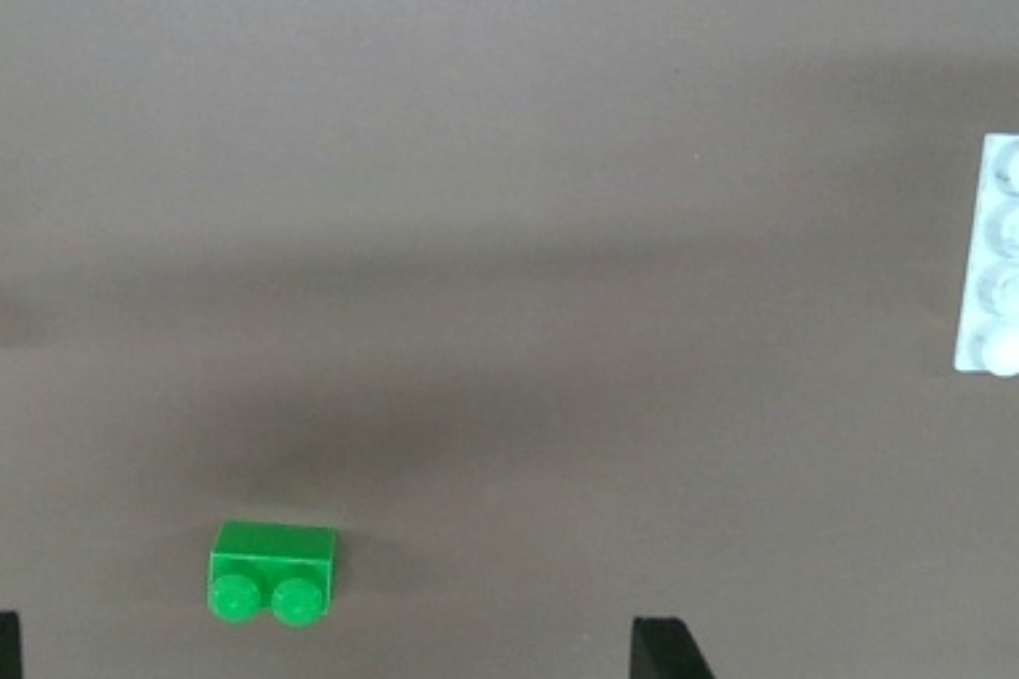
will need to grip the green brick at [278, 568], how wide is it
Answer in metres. Roughly 0.04 metres
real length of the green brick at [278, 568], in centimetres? Roughly 6 centimetres
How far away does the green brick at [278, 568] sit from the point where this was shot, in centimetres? Roughly 53 centimetres
